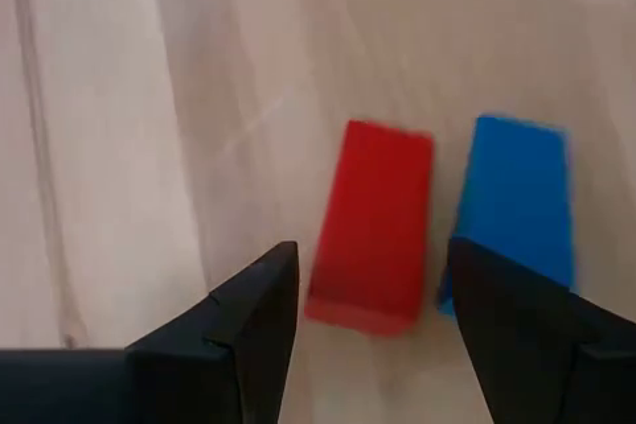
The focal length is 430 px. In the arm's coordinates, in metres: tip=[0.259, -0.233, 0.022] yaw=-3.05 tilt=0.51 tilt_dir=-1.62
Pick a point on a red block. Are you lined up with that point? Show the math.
Red block: at (373, 229)
Where the gripper would land: (363, 265)
Error right in the image: about 0.003 m
Error up in the image: about 0.010 m
Image right, in the arm's axes = (cos(yaw), sin(yaw)) = (cos(-3.05), sin(-3.05)) = (-0.996, -0.091)
Image up, in the arm's axes = (-sin(yaw), cos(yaw)) = (0.091, -0.996)
Move = error right * image right + error up * image up = 0.003 * (-0.996, -0.091) + 0.010 * (0.091, -0.996) = (-0.002, -0.010) m
Target = tip + move = (0.259, -0.233) + (-0.002, -0.010) = (0.257, -0.243) m
Distance to move = sqrt((-0.002)^2 + (-0.010)^2) = 0.010 m
Lined up (within 0.02 m)? 0.010 < 0.02, so yes
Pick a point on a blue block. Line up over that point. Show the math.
Blue block: at (511, 210)
Where the gripper would land: (363, 265)
Error right in the image: about 0.041 m
Error up in the image: about 0.014 m
Image right, in the arm's axes = (cos(yaw), sin(yaw)) = (cos(-3.05), sin(-3.05)) = (-0.996, -0.091)
Image up, in the arm's axes = (-sin(yaw), cos(yaw)) = (0.091, -0.996)
Move = error right * image right + error up * image up = 0.041 * (-0.996, -0.091) + 0.014 * (0.091, -0.996) = (-0.040, -0.018) m
Target = tip + move = (0.259, -0.233) + (-0.040, -0.018) = (0.219, -0.251) m
Distance to move = sqrt((-0.040)^2 + (-0.018)^2) = 0.044 m
Lined up to begin with (within 0.02 m)? 0.044 >= 0.02, so no
